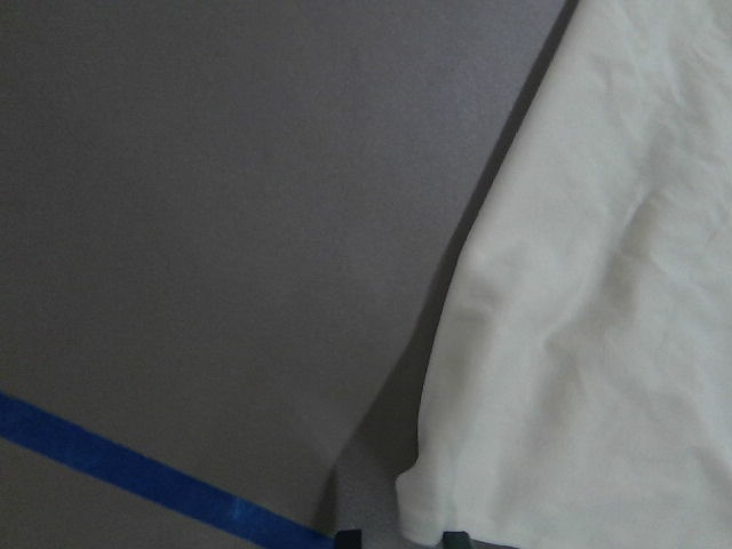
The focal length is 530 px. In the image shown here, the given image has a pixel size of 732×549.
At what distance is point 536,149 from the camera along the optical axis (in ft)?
0.574

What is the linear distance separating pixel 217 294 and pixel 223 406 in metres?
0.031

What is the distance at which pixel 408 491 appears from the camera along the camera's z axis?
16.0cm

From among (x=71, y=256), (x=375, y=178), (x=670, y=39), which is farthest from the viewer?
(x=670, y=39)

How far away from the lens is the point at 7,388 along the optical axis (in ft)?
0.423

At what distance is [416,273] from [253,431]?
2.65 inches

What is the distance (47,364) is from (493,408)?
12.4 centimetres

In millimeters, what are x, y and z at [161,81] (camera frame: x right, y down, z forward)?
(-53, -51, 138)

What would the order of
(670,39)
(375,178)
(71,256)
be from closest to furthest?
(71,256), (375,178), (670,39)

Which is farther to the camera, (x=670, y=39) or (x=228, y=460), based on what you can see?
(x=670, y=39)

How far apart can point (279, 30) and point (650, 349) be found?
0.519ft

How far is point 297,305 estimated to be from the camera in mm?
153

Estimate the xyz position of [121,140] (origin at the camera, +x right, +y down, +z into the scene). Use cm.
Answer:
(-6.2, -3.5, 13.5)

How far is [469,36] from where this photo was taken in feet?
0.553

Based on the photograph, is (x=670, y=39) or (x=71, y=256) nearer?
(x=71, y=256)

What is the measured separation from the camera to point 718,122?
19.9cm

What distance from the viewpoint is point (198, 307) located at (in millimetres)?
143

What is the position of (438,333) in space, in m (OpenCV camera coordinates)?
(0.023, 0.018, 0.167)

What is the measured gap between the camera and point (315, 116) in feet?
0.500

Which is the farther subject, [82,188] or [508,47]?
[508,47]

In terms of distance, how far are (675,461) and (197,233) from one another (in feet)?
0.578

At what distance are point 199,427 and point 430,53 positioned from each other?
12.9 cm

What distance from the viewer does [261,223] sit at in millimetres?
148
